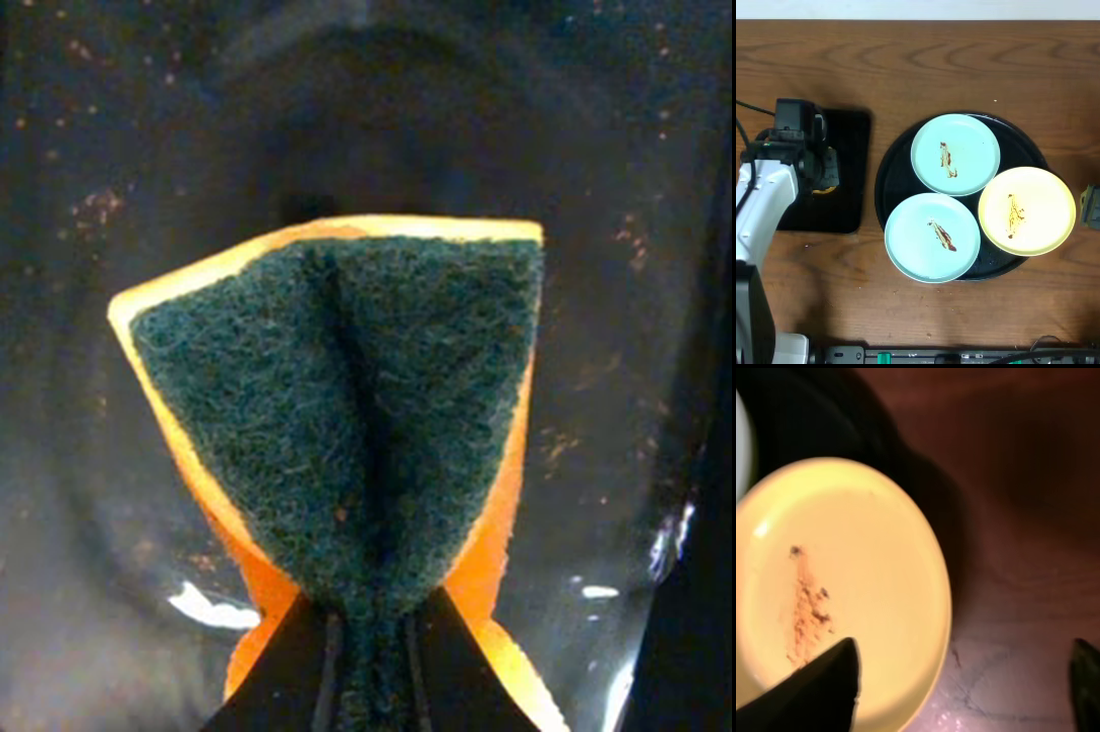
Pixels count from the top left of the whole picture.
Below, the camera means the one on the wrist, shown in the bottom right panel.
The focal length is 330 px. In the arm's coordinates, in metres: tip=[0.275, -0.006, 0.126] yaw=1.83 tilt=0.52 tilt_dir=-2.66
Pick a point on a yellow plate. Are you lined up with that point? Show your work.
Yellow plate: at (825, 589)
Spot straight below the gripper: (985, 611)
Error right in the image ≈ -0.109 m
Error up in the image ≈ 0.014 m
Image right, in the arm's axes = (cos(yaw), sin(yaw)) = (cos(1.83), sin(1.83)) = (-0.256, 0.967)
Image up, in the arm's axes = (-sin(yaw), cos(yaw)) = (-0.967, -0.256)
Move = error right × image right + error up × image up = -0.109 × (-0.256, 0.967) + 0.014 × (-0.967, -0.256) = (0.014, -0.109) m
Target = tip + move = (0.275, -0.006) + (0.014, -0.109) = (0.289, -0.115) m
Distance to move = √(0.014² + (-0.109)²) = 0.110 m
Lined up (within 0.02 m)? 0.110 ≥ 0.02, so no
